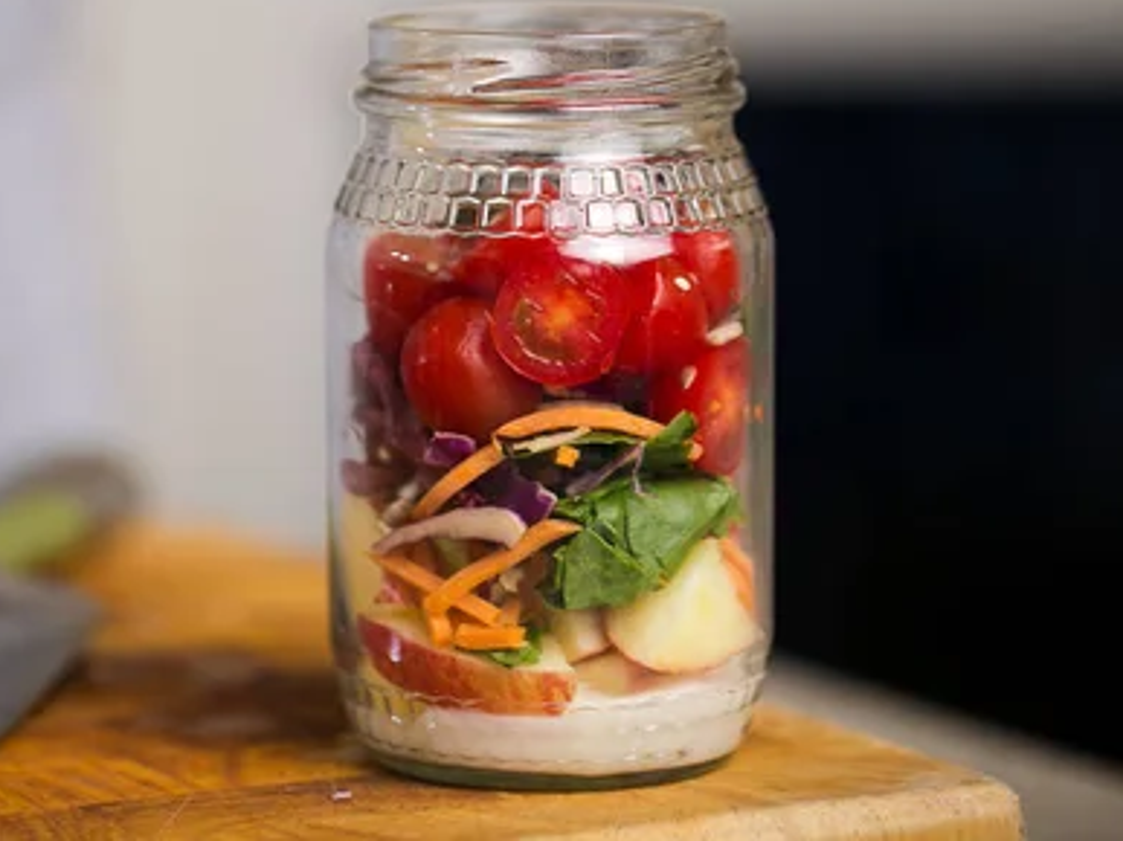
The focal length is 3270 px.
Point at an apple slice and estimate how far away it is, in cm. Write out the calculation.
Position in the image: (462, 671)
Opposite edges: (361, 639), (570, 700)
Span in pixels = √((570 − 361)² + (700 − 639)²) = 218 px
Physical span ≈ 3.8 cm
Distance from the camera = focal length × physical span / span in pixels = 3270 × 3.8 / 218 = 57.0 cm
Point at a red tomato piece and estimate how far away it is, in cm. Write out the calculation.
Position in the image: (709, 404)
Opposite edges: (703, 352), (721, 474)
Span in pixels = √((721 − 703)² + (474 − 352)²) = 123 px
Physical span ≈ 2.2 cm
Distance from the camera = focal length × physical span / span in pixels = 3270 × 2.2 / 123 = 58.5 cm
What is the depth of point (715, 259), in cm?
58.6
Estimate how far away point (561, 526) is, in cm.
56.1
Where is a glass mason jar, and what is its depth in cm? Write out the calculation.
Position in the image: (549, 398)
Opposite edges: (549, 4), (549, 787)
Span in pixels = 787 − 4 = 783 px
Physical span ≈ 13.9 cm
Distance from the camera = focal length × physical span / span in pixels = 3270 × 13.9 / 783 = 58.0 cm
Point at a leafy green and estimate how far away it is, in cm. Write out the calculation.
Position in the image: (634, 537)
Opposite edges: (544, 590), (729, 485)
Span in pixels = √((729 − 544)² + (590 − 485)²) = 213 px
Physical span ≈ 3.7 cm
Distance from the camera = focal length × physical span / span in pixels = 3270 × 3.7 / 213 = 56.8 cm
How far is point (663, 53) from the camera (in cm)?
59.1
